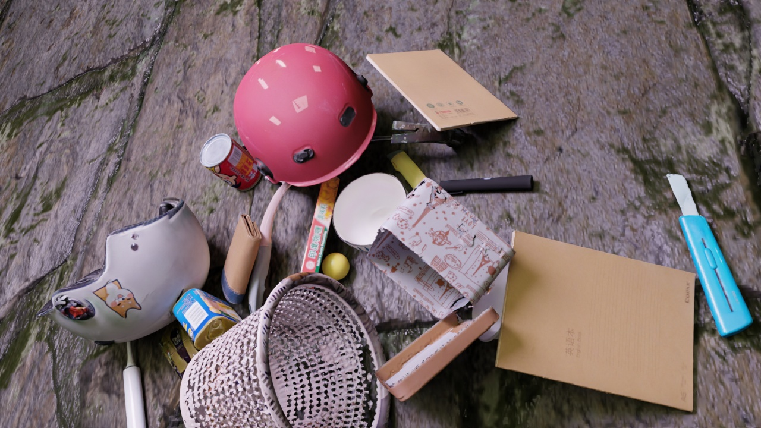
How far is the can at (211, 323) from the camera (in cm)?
80.7
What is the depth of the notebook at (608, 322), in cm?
58.1
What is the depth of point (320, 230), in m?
0.801
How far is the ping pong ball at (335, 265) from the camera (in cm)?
79.7
